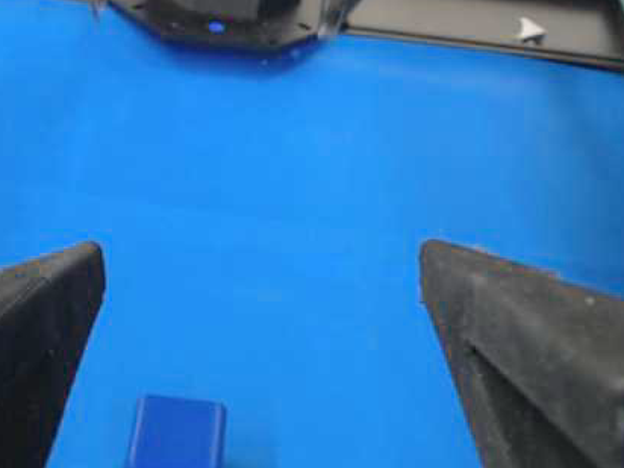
the surface at (187, 212) range from camera	23.2in
the surface at (518, 120) range from camera	28.9in
the blue block near (173, 453) range from camera	16.0in
the surface at (96, 179) range from camera	23.6in
the surface at (355, 64) range from camera	29.8in
